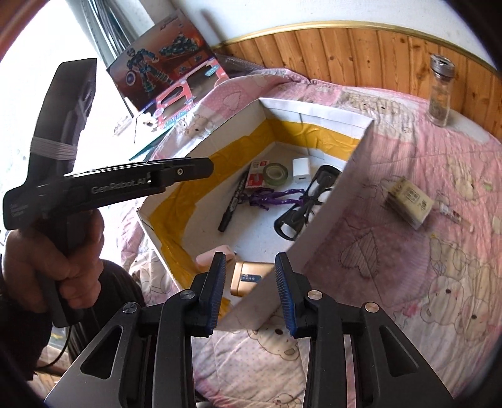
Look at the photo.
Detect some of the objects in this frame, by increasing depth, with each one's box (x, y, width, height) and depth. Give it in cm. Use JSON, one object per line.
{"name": "beige small packet", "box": [386, 177, 48, 53], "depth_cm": 21.2}
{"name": "black glasses", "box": [274, 165, 67, 76], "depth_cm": 27.4}
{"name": "white cardboard box", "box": [138, 98, 235, 233], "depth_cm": 31.9}
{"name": "white power adapter", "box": [292, 157, 19, 26], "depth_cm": 33.4}
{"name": "purple plastic figure", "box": [239, 188, 66, 23], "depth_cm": 33.7}
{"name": "black marker pen", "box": [218, 169, 31, 63], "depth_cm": 34.2}
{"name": "green tape roll", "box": [263, 163, 25, 23], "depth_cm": 35.6}
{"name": "red white small box", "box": [245, 160, 25, 29], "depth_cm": 36.3}
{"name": "toy robot box", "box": [108, 10, 120, 115], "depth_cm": 63.9}

